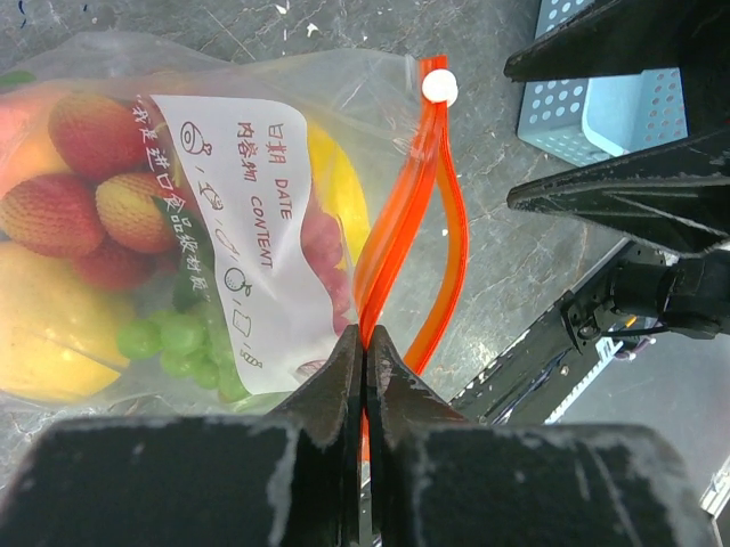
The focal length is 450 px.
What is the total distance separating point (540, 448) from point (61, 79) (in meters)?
0.32

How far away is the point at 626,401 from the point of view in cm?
59.4

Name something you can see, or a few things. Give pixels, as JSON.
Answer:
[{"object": "orange-red zipper", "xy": [400, 222]}]

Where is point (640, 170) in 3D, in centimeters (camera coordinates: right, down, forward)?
(9.2, -3.5, 15.1)

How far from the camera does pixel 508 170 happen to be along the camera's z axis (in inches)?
17.62

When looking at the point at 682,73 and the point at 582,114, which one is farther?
the point at 582,114

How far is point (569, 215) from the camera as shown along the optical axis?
188 mm

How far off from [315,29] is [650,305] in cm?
44.0

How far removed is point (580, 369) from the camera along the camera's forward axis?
1.745 ft

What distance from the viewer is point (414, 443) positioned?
0.03 m

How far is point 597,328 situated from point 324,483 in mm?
549

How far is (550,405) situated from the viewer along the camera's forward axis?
1.677ft

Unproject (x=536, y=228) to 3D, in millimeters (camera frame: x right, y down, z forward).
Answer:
(176, -48, 476)

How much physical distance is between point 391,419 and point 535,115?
0.42 m

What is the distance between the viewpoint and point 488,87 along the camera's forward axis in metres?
0.42

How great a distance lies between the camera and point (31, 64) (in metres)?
0.25

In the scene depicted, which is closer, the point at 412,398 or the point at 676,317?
the point at 412,398

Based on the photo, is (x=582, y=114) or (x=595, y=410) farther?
(x=595, y=410)
